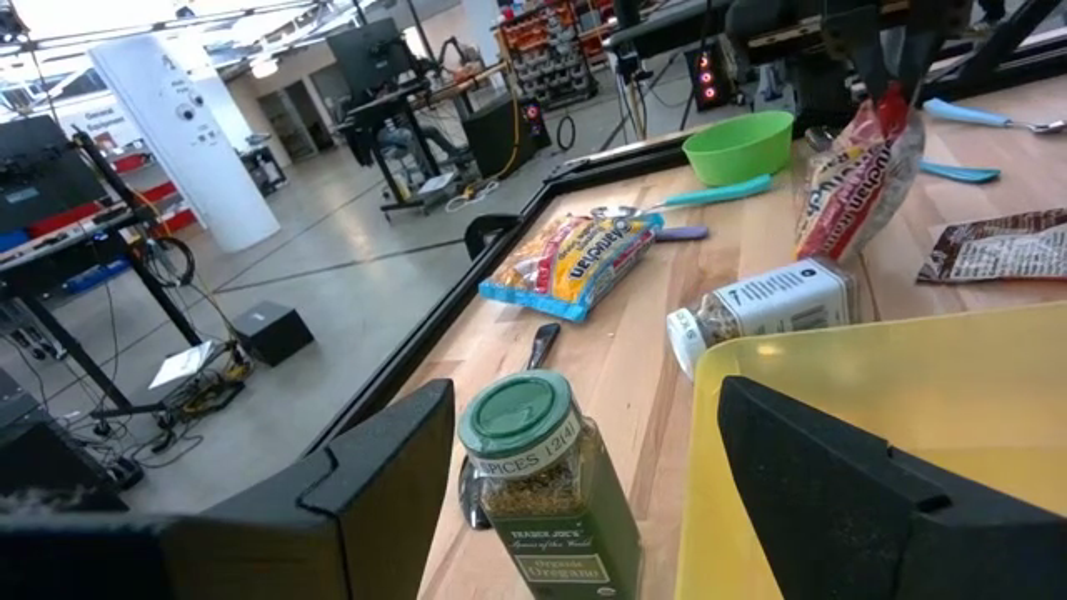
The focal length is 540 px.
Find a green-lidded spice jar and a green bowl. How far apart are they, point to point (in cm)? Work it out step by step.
Green-lidded spice jar: pixel (554, 499), depth ≈ 19.9 cm
Green bowl: pixel (739, 150), depth ≈ 55.6 cm
Gap across the image ≈ 30.7 cm
Depth gap = 55.6 − 19.9 = 35.7 cm
Total distance = √(gap across the image² + depth gap²) = √(30.7² + 35.7²) = 47.1 cm
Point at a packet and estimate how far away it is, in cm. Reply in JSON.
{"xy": [561, 272], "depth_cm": 46.2}
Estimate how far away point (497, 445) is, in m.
0.196
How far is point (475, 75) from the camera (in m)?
4.630
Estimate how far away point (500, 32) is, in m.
4.832
